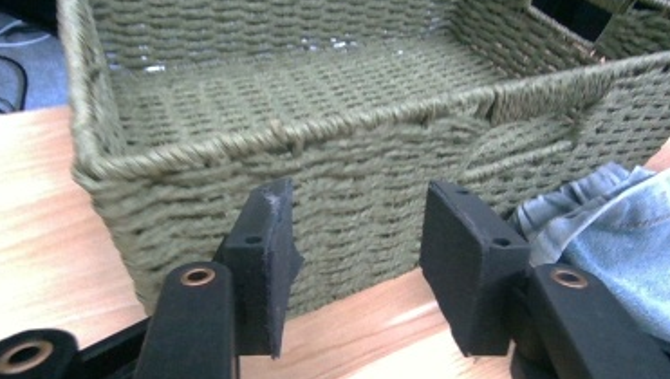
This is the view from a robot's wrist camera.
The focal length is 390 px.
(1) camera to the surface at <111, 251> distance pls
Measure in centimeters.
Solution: Around 21.7 centimeters
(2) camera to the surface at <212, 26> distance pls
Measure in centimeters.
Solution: Around 34.0 centimeters
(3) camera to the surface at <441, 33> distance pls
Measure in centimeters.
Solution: Around 46.9 centimeters
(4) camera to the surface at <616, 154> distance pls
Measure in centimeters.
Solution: Around 28.1 centimeters
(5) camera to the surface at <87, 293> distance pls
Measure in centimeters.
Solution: Around 19.9 centimeters
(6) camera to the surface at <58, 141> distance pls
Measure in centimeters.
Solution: Around 27.1 centimeters
